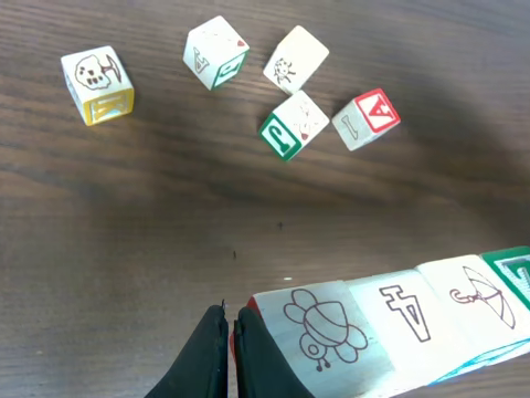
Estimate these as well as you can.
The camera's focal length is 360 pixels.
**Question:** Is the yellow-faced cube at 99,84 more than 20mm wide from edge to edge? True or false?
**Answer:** true

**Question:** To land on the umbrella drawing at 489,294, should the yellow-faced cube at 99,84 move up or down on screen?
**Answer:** down

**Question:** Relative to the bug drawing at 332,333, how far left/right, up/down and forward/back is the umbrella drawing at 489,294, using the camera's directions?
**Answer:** right: 57mm, up: 4mm and forward: 22mm

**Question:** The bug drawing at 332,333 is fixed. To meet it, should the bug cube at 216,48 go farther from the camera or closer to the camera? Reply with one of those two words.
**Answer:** closer

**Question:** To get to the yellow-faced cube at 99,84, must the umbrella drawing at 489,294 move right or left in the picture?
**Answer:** left

